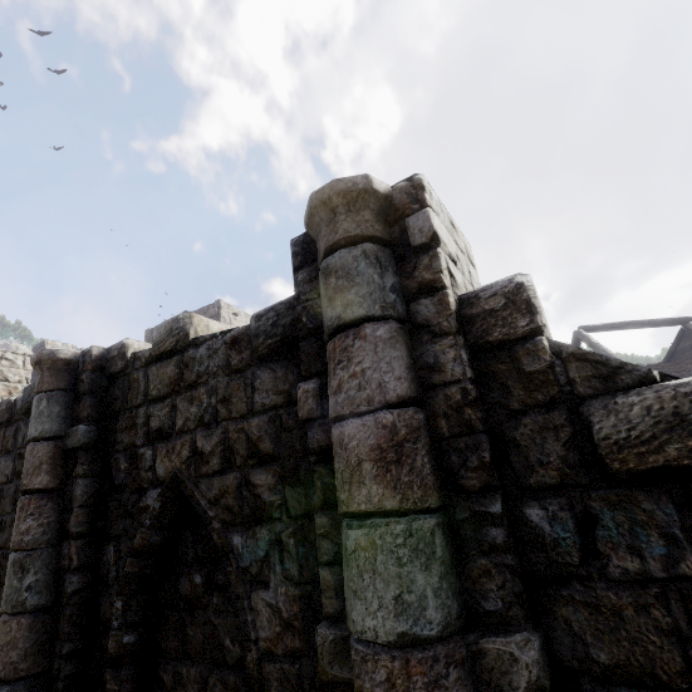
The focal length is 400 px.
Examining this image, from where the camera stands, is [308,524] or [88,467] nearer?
[308,524]

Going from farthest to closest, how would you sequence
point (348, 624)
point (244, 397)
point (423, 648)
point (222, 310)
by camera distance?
point (222, 310) > point (244, 397) > point (348, 624) > point (423, 648)

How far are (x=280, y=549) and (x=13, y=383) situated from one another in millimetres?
8891

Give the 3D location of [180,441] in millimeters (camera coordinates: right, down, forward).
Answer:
(-1751, 1005, 4215)

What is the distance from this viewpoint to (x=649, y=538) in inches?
81.1

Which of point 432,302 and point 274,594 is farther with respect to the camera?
point 274,594

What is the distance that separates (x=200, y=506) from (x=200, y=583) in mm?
798

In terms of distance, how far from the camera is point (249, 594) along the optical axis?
10.8 ft

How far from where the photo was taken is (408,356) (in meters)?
2.71

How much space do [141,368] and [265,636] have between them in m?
3.30

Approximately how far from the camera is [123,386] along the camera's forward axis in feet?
16.6

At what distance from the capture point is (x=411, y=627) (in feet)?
6.73

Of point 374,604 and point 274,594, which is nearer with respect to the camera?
point 374,604

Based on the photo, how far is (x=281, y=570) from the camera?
3.17 m

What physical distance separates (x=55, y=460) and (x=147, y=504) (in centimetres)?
153

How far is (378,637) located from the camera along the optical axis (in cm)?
208

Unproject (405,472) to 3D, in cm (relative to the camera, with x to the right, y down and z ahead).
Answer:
(34, 74, 233)

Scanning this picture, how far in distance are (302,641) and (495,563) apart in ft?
5.58

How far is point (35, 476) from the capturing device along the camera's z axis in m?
4.71

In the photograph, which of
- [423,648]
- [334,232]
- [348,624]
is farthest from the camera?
[334,232]

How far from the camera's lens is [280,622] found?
10.1 feet

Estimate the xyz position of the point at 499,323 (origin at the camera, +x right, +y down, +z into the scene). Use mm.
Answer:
(1017, -151, 2677)

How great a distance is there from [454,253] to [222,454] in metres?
2.77
